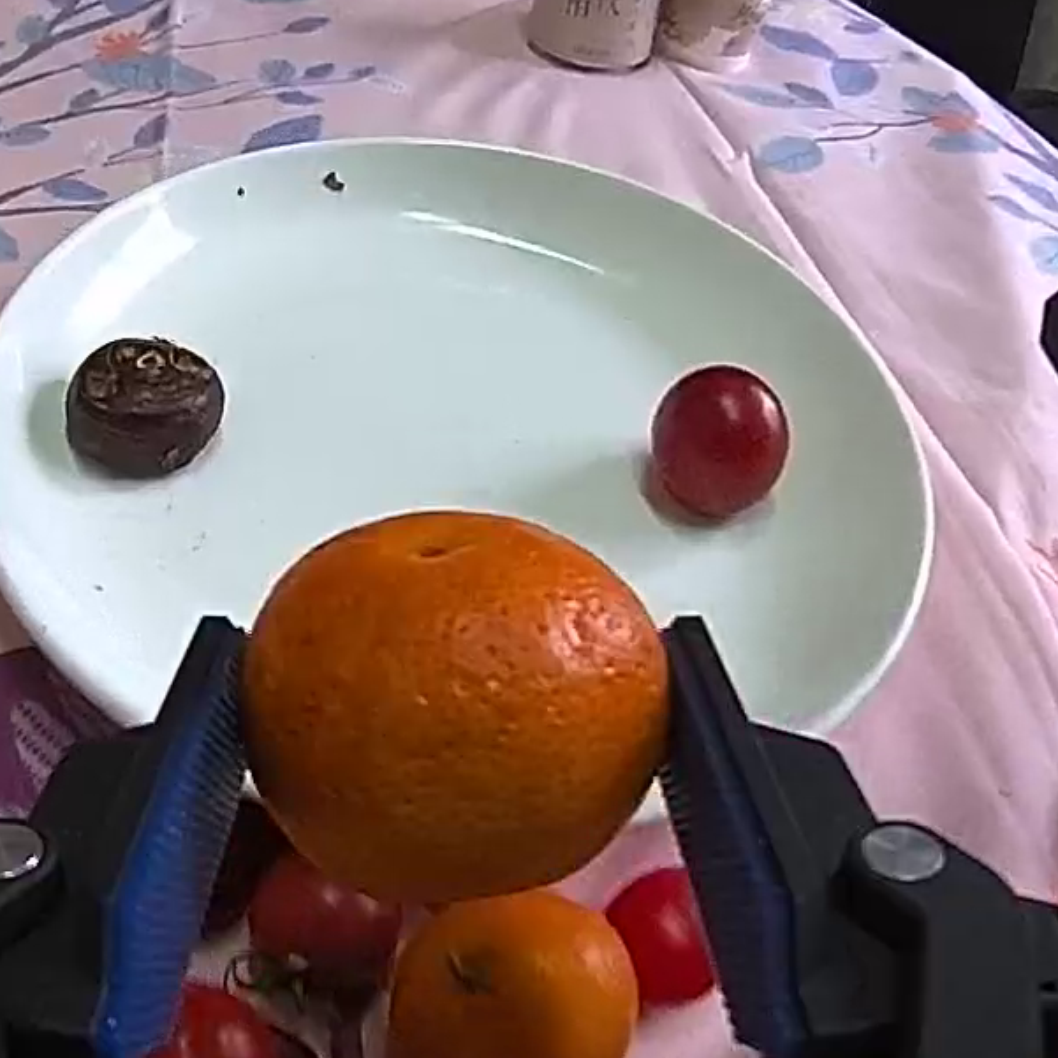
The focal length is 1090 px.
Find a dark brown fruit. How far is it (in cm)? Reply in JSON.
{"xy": [143, 405], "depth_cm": 27.2}
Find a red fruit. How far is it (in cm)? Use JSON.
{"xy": [715, 440], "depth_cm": 28.0}
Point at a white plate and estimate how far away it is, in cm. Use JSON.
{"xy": [465, 294], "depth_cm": 36.1}
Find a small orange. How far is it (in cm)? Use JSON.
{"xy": [509, 1004], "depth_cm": 16.0}
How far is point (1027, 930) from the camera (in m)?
0.063
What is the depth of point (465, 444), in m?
0.310
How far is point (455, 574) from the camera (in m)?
0.107
